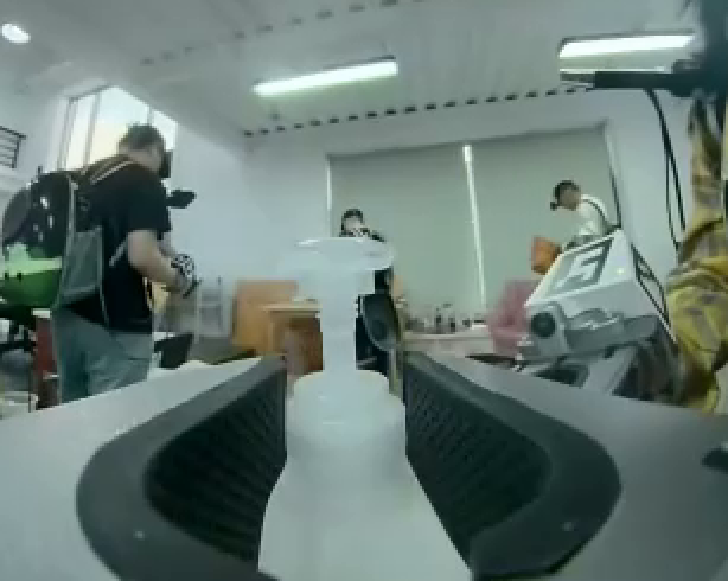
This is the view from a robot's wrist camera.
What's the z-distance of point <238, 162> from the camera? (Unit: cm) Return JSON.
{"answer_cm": 437}

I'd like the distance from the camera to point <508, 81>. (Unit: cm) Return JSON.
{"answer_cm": 312}

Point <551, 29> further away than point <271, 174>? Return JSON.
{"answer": false}

